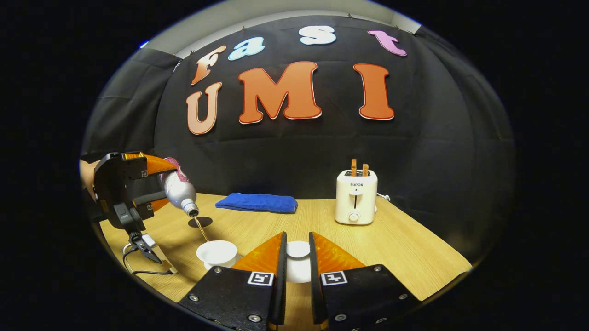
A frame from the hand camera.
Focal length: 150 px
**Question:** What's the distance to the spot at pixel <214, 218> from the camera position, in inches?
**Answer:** 18.8 in

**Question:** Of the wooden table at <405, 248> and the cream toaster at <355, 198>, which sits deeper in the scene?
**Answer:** the cream toaster

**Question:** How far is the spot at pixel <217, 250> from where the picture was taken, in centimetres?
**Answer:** 19.7 cm

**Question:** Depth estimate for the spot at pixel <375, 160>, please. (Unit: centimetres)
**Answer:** 53.4 cm

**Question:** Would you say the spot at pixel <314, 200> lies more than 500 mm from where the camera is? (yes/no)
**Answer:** yes

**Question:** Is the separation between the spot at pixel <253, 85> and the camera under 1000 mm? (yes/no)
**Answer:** yes

